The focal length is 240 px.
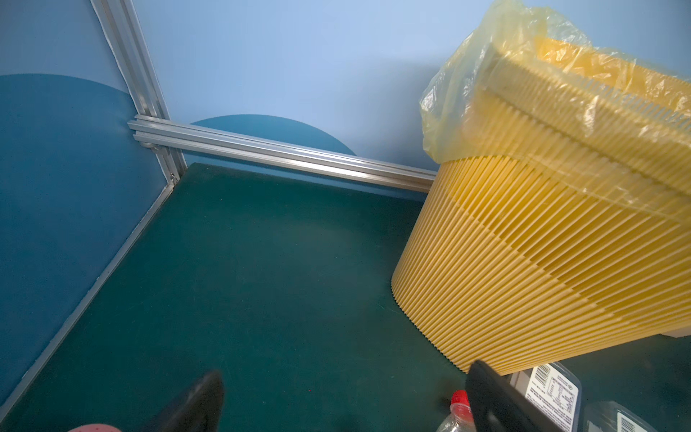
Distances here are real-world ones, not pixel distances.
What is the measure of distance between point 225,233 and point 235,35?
26.7 cm

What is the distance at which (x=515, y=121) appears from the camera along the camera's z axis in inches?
6.48

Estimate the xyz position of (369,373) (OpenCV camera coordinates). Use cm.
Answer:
(3.6, 16.1, 30.9)

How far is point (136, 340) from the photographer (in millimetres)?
282

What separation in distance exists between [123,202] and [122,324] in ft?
0.619

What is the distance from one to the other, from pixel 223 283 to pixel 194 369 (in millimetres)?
104

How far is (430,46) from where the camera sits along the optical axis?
337 millimetres

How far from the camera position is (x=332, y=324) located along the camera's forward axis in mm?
337

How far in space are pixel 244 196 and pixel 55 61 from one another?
0.253 m

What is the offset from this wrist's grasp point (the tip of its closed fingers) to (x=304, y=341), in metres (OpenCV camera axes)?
(-0.047, 0.075, 0.223)

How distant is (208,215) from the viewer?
0.409 meters

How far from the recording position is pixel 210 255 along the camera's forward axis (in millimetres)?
365

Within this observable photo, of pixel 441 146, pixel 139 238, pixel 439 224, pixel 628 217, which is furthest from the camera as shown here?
pixel 139 238

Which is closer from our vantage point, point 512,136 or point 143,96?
point 512,136

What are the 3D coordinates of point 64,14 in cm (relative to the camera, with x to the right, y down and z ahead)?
(-30.7, -23.4, 27.2)

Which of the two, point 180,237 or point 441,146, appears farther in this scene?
point 180,237

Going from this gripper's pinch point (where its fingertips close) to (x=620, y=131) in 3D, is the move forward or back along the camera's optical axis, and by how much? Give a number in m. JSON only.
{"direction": "forward", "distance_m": 0.035}

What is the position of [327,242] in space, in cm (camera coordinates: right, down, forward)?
(-2.4, 0.9, 42.2)

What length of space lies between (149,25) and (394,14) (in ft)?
1.084

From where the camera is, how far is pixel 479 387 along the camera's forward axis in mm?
82

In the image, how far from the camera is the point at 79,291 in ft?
1.048

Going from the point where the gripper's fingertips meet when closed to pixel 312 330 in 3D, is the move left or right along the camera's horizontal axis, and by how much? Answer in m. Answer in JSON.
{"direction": "left", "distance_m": 0.037}

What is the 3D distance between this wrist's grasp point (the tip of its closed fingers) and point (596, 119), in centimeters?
18.4

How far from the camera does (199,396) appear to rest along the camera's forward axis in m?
0.078

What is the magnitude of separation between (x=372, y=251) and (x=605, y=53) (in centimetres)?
34.7

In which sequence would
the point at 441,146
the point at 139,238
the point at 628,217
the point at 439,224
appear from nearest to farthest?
the point at 628,217 < the point at 441,146 < the point at 439,224 < the point at 139,238

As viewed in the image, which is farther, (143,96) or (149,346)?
(143,96)
